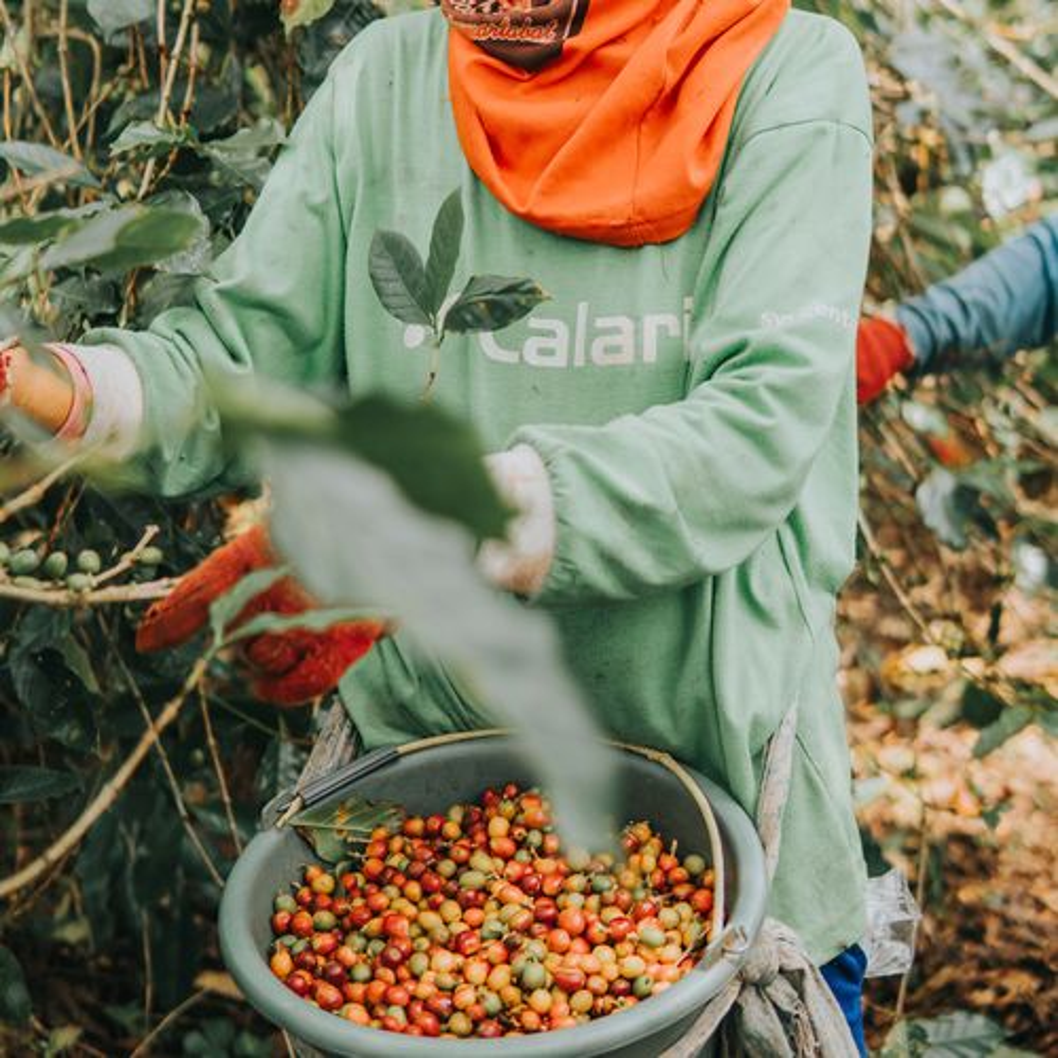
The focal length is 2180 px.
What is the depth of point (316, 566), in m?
0.763
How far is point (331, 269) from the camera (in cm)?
151.4
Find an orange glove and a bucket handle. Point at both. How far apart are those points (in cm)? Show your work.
Orange glove: pixel (265, 652), depth ≈ 121.5 cm
Bucket handle: pixel (489, 733), depth ≈ 149.4 cm
Difference in the image plane ≈ 13.9 cm
Depth difference = 149.4 − 121.5 = 27.9 cm
Straight-line distance = √(difference in the image plane² + depth difference²) = √(13.9² + 27.9²) = 31.2 cm
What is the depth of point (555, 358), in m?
1.452
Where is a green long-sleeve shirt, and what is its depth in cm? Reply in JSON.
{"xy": [606, 407], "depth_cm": 144.8}
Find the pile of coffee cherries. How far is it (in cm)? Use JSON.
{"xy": [491, 925], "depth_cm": 140.4}
